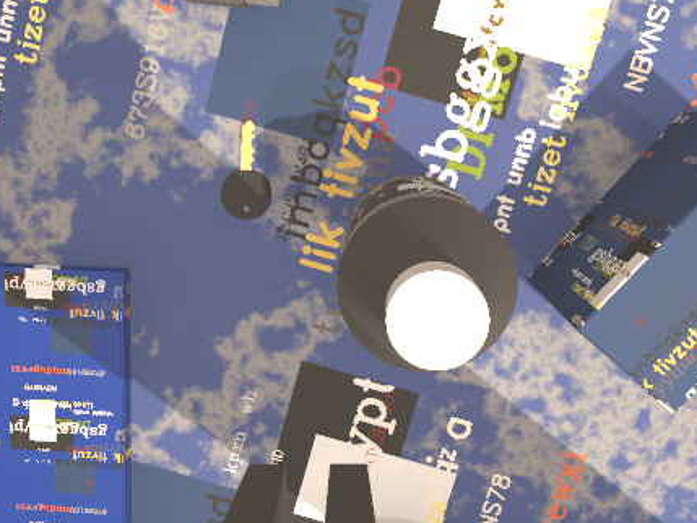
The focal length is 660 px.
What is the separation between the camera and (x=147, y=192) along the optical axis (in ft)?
1.081

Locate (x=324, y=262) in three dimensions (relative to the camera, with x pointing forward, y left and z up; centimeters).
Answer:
(33.3, 1.2, 0.0)

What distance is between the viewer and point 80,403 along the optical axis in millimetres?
343

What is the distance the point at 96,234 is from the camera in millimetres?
335

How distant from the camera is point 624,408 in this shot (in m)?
0.342

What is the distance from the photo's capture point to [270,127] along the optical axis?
1.051 feet

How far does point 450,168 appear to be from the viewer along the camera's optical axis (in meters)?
0.321

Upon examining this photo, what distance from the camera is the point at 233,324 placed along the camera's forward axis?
1.121 ft

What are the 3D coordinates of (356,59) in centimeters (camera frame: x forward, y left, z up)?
(31.2, -0.4, 9.7)

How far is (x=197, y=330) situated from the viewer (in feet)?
1.126
